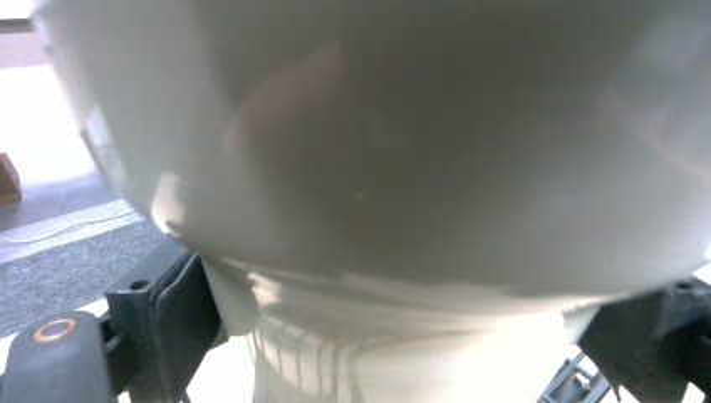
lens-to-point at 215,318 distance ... 8.5 centimeters
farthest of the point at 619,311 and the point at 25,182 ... the point at 25,182
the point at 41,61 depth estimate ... 103.9 centimeters
